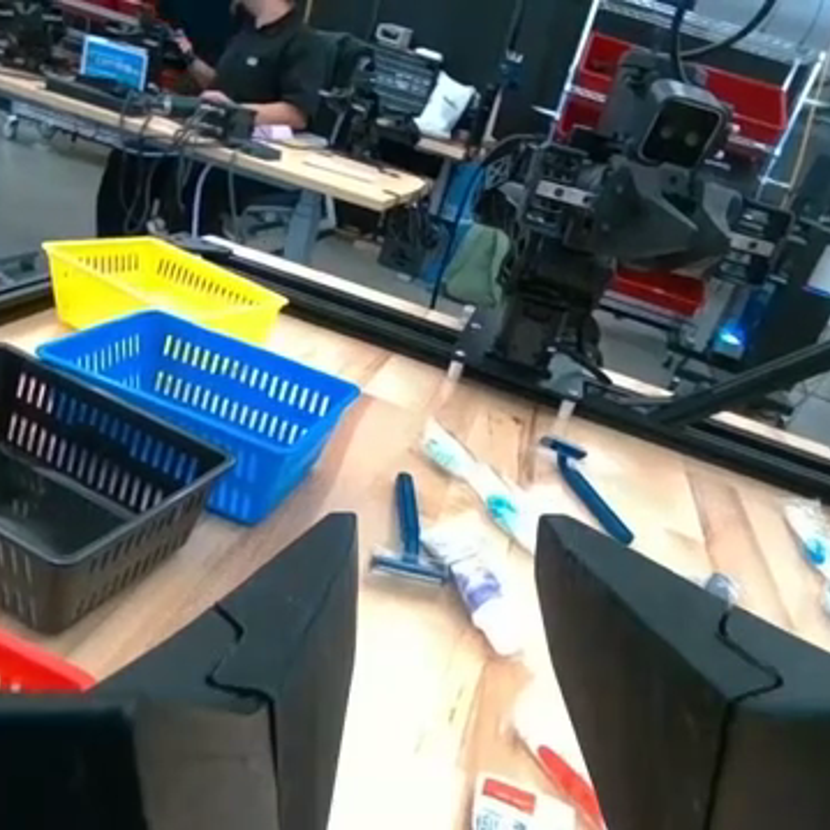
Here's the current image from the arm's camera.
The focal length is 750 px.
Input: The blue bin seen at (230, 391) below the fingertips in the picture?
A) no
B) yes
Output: A) no
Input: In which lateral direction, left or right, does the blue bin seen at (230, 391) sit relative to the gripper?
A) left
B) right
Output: A) left
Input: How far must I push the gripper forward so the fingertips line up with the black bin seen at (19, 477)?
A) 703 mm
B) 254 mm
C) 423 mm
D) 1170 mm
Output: B) 254 mm
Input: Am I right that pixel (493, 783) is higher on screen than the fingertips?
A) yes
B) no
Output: B) no
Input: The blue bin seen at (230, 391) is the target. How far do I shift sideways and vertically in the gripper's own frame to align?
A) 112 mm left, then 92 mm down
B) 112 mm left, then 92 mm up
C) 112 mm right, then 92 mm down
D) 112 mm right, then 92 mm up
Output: A) 112 mm left, then 92 mm down
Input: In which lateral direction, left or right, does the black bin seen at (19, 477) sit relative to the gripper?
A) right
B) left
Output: B) left
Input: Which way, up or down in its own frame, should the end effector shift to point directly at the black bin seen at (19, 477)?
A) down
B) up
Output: A) down
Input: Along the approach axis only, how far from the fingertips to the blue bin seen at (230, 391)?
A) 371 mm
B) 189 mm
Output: A) 371 mm
